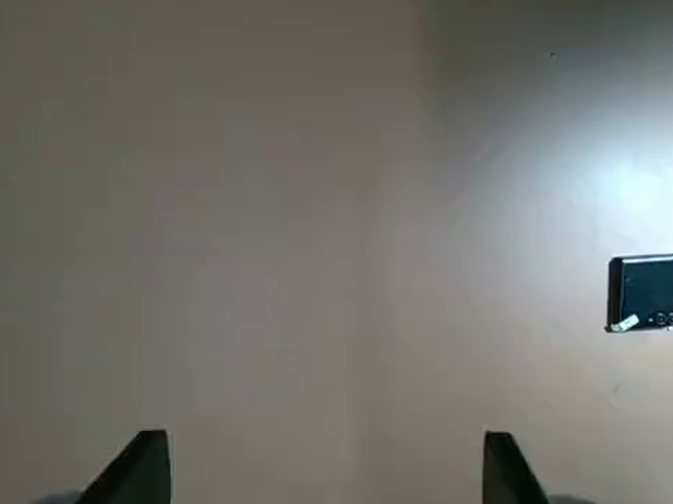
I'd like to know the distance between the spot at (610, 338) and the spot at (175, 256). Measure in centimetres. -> Looks like 51.2 cm.
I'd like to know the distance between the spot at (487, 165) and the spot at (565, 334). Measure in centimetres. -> Looks like 21.9 cm.
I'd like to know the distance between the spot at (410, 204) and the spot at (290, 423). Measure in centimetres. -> Looks like 29.5 cm.
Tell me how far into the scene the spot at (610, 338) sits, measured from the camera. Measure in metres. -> Depth: 0.625 m.
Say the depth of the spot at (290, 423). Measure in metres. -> About 0.652 m.
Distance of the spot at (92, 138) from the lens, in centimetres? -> Somewhere near 60.1 cm.
